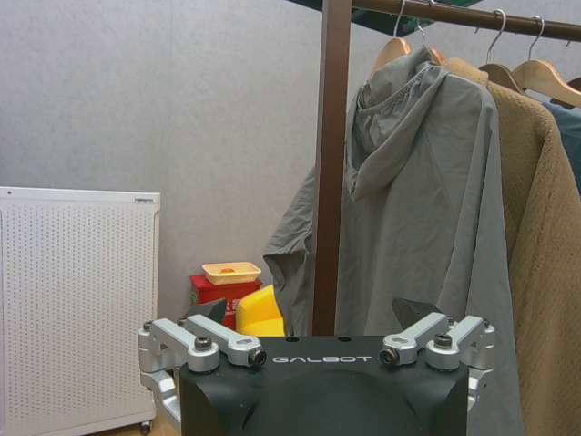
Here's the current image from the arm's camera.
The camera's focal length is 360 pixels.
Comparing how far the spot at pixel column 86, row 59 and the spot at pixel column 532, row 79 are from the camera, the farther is the spot at pixel column 86, row 59.
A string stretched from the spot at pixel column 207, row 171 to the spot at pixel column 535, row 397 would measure 1.8 m.
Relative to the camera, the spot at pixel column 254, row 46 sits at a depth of 2.1 m.
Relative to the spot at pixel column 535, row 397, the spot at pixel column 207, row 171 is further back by 1.6 m.
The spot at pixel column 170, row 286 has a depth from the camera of 2.0 m.
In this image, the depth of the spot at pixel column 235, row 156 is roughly 2.1 m.
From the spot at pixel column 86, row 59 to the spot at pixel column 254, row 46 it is 0.9 m.
